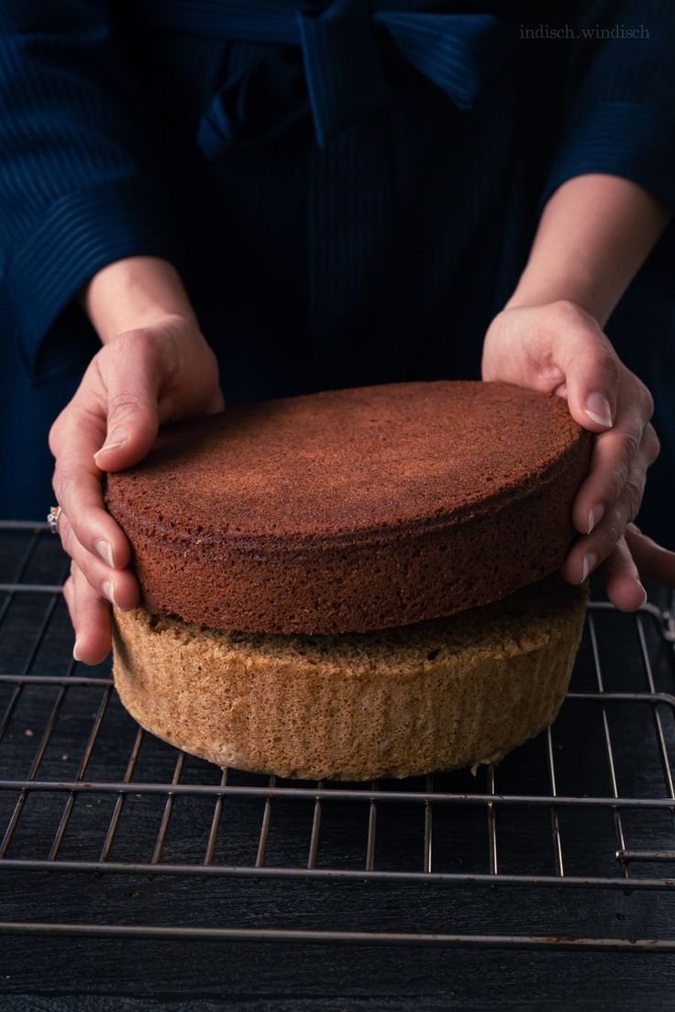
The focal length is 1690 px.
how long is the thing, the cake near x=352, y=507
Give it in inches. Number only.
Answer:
7.3
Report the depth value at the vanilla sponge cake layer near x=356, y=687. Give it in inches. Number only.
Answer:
27.3
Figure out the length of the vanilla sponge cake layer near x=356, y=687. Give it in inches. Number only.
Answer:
7.4
